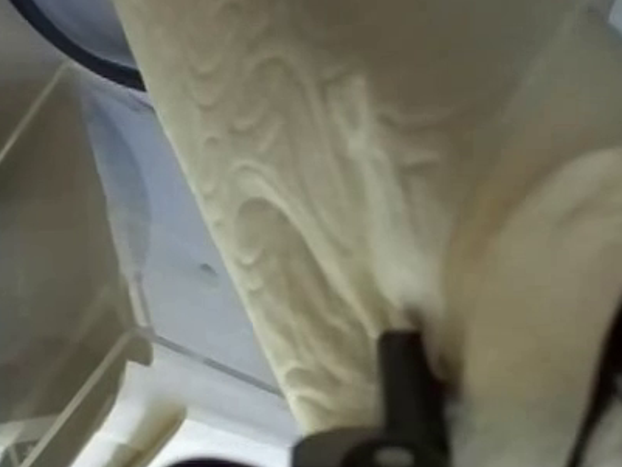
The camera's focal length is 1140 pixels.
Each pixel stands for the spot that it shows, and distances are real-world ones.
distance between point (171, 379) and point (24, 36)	18 centimeters
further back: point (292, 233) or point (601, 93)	point (292, 233)
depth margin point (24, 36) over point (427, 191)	28 centimeters
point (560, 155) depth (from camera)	14 centimeters
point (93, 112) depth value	44 centimeters
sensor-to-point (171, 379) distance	32 centimeters
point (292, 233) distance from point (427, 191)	4 centimeters
